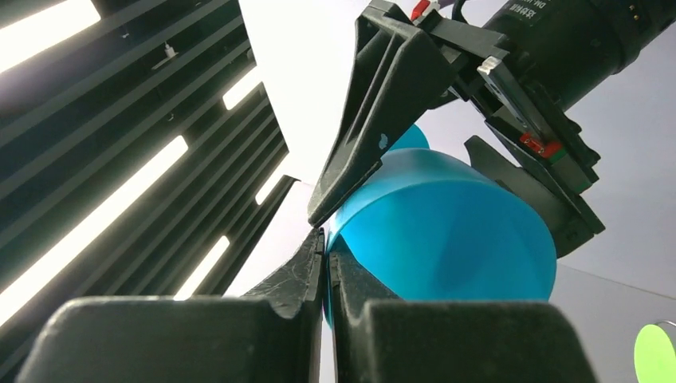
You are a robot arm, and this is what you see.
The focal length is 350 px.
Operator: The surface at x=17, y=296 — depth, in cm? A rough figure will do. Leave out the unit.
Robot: 198
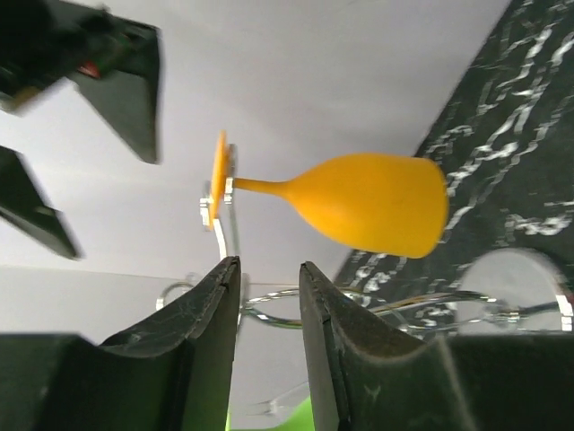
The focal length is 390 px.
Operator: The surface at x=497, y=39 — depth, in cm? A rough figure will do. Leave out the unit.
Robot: 49
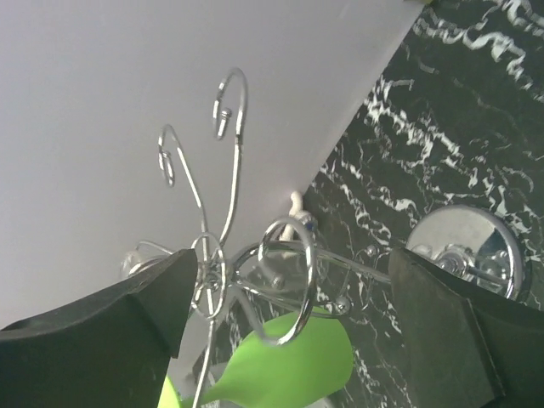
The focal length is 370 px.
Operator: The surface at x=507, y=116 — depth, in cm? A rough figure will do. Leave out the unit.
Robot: 39
